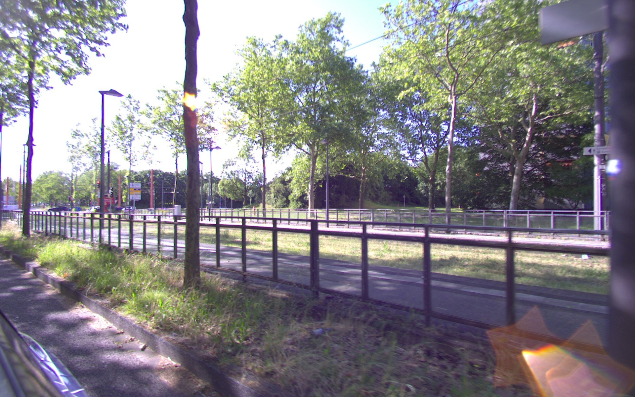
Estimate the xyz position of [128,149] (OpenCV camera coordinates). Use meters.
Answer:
(-20.76, -5.20, 37.11)

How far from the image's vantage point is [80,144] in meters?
51.2

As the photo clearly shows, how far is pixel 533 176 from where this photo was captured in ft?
102

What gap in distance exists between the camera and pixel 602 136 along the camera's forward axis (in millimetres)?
24837

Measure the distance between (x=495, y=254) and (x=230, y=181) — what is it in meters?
60.1

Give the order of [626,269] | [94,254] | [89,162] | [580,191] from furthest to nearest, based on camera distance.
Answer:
[89,162]
[580,191]
[94,254]
[626,269]

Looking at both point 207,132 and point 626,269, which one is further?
point 207,132

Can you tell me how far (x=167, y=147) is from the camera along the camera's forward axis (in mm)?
26484

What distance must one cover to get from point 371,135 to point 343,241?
29120mm

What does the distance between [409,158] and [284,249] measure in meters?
31.2

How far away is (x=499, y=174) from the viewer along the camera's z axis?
32.6 metres

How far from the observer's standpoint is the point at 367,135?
40349 mm

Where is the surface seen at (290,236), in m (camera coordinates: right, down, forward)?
(-1.03, 1.74, 15.38)

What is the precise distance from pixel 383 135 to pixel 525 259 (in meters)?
31.6

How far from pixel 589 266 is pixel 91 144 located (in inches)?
2021

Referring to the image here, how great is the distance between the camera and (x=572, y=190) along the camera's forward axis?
92.4 feet

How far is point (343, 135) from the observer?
28409 mm

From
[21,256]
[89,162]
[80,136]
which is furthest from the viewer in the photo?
[80,136]

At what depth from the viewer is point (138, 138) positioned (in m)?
39.1

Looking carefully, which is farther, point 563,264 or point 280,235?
point 280,235

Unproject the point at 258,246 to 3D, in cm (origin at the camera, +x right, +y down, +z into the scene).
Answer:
(-190, 167, 1156)

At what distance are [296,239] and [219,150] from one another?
15.9 meters

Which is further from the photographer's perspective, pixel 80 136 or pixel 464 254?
pixel 80 136
